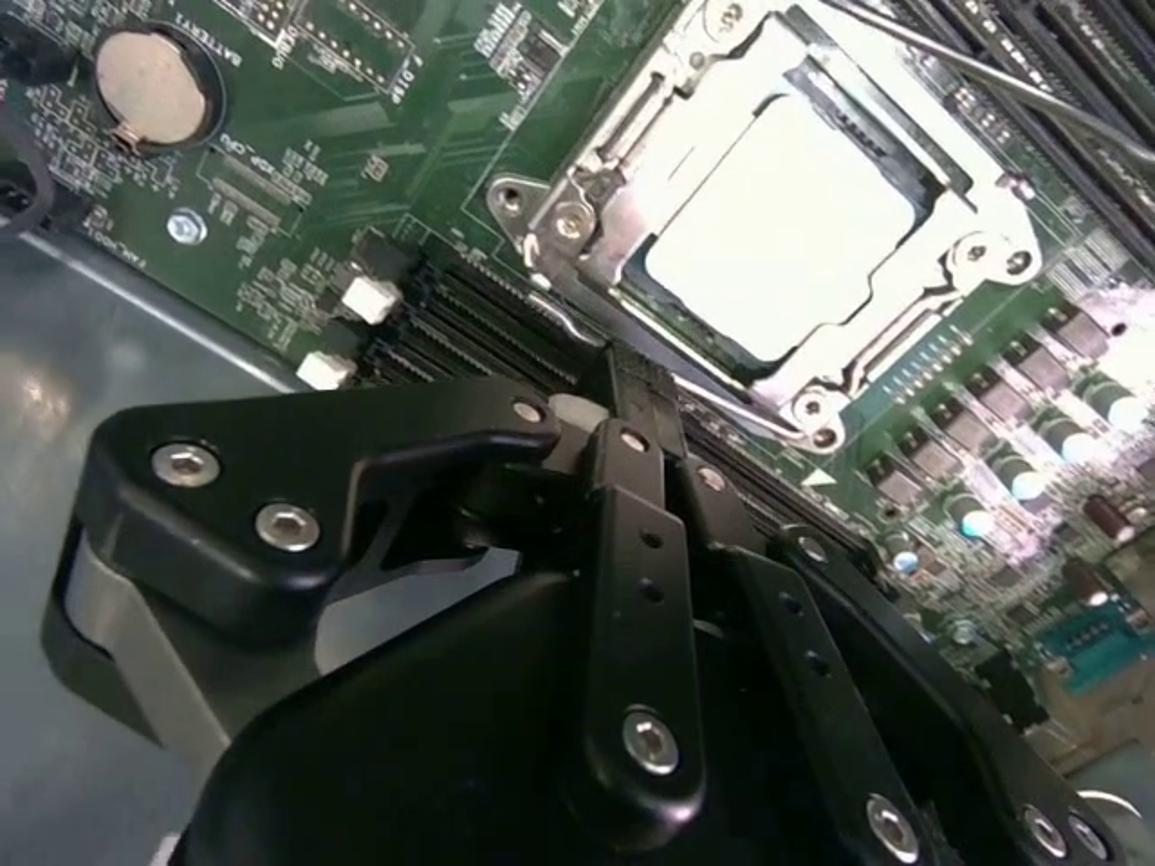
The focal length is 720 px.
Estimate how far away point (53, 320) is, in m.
0.154
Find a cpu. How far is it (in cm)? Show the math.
Pixel: (785, 224)
Edges: (713, 325), (860, 150)
Size in the image = √((860 − 713)² + (325 − 150)²) = 229 px
Actual size ≈ 4.4 cm
Depth = focal length × actual size / size in the image = 720 × 4.4 / 229 = 13.8 cm
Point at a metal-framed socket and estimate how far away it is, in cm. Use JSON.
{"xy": [578, 217], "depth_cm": 14.6}
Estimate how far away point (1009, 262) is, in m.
0.155
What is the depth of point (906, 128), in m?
0.139
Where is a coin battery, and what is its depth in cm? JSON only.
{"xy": [147, 82], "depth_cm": 13.3}
